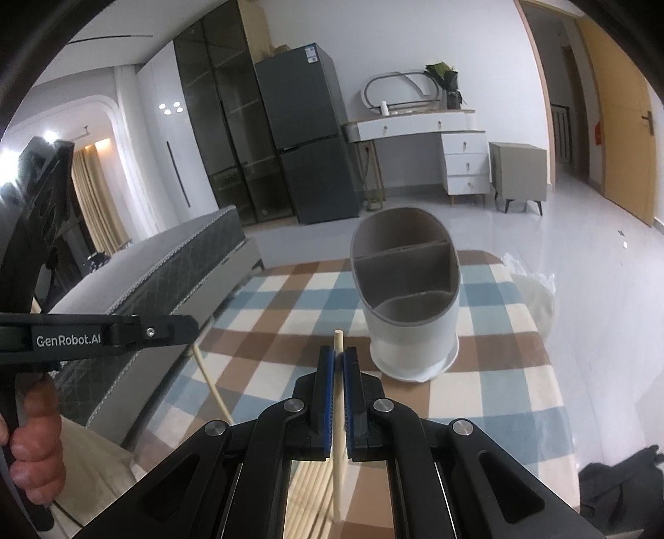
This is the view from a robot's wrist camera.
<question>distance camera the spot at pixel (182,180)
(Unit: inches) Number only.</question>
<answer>81.9</answer>
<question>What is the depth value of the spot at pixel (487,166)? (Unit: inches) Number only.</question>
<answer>56.8</answer>
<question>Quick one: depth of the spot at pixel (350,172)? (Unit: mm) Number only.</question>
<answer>1707</answer>
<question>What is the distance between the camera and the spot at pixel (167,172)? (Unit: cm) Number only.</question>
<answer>204.7</answer>
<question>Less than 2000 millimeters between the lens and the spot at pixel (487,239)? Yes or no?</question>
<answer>Yes.</answer>
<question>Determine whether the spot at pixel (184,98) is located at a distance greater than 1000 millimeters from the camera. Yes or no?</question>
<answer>Yes.</answer>
